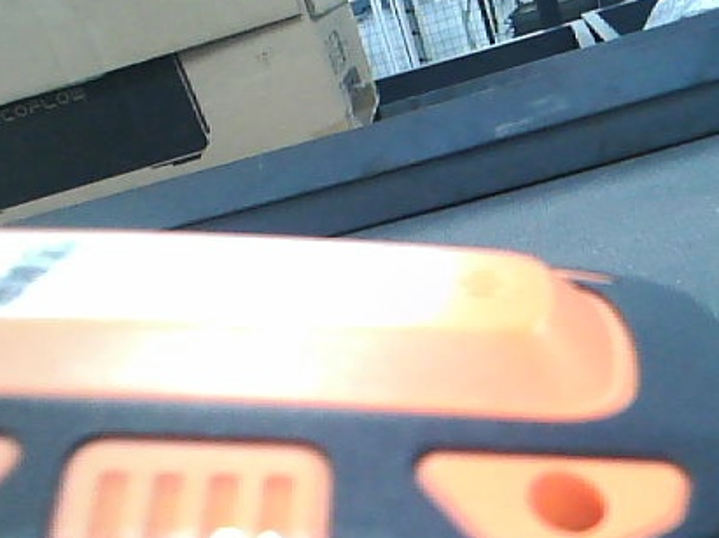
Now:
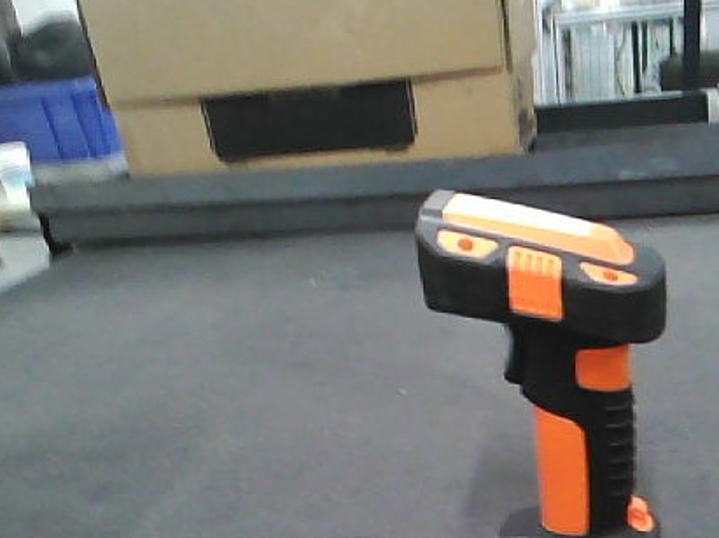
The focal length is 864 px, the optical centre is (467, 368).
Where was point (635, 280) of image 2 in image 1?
[681, 468]
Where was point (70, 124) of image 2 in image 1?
out of view
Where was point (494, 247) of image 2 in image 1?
[38, 460]
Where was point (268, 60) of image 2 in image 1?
out of view
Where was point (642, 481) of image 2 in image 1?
out of view
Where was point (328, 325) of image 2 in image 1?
hidden
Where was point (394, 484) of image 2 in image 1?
out of view
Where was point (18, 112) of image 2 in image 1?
out of view
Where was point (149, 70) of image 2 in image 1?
out of view
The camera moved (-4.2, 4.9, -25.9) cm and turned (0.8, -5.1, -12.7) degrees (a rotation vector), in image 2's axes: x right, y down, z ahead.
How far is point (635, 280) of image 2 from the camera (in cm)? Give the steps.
Same point in image 1: (681, 468)
Lens distortion: small
Without the rotation = (681, 468) rotated by (-0.8, 5.1, 12.7) degrees = (735, 537)
Shift in y = 537 - 280 = 257 px
Pixels from centre = 537 - 368 = 169 px
Depth = (focal length * move down - pixels from centre * move ahead) / shift = (864 * 4.9 - 169 * (-25.9)) / 257 = (4233.6 - (-4377.1)) / 257 = 8610.7 / 257 = 33.5 cm
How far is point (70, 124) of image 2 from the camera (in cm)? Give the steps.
Same point in image 1: out of view, so can't triangulate
Depth by eye ≈ 166.8 cm
